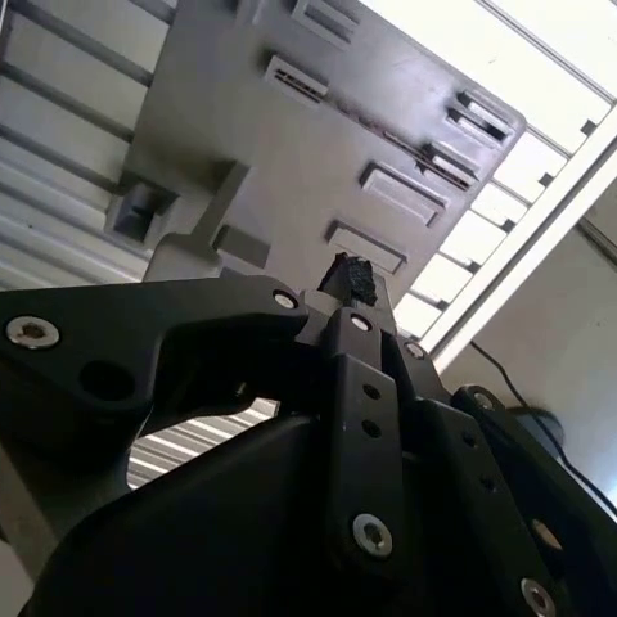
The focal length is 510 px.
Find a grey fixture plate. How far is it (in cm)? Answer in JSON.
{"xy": [382, 99], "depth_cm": 31.1}
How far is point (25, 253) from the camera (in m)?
0.375
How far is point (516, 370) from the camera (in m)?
1.439
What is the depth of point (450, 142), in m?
0.323
